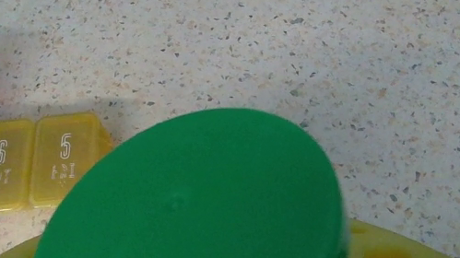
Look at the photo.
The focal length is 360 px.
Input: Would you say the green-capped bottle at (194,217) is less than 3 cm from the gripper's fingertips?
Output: no
